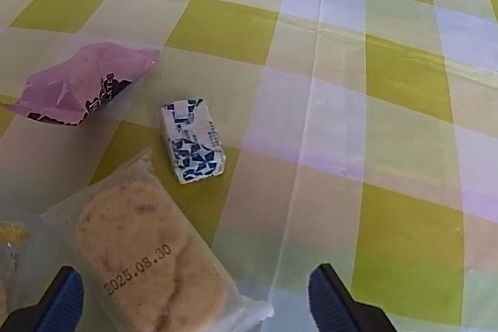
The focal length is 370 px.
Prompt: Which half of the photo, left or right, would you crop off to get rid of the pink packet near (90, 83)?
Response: left

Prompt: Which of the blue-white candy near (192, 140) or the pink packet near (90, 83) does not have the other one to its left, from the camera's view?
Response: the pink packet

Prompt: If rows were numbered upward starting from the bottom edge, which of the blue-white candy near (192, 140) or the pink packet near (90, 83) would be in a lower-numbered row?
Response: the blue-white candy

